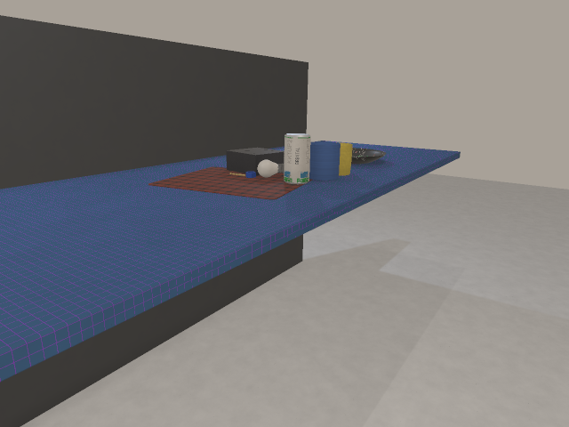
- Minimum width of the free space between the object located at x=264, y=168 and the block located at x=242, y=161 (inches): 0.5
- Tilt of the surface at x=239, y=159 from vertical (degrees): 0
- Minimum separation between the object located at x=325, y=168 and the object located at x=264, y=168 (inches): 1.1
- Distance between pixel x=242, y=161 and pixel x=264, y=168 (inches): 4.2
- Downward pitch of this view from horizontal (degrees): 16
